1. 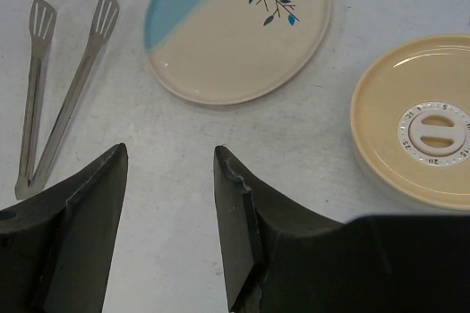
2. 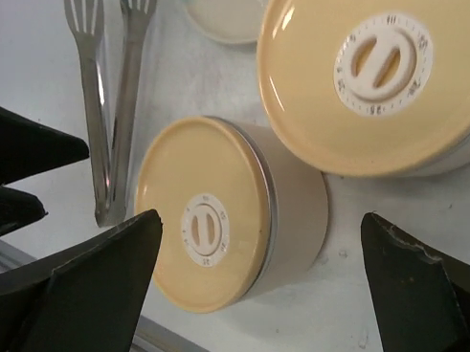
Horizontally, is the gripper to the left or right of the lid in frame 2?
left

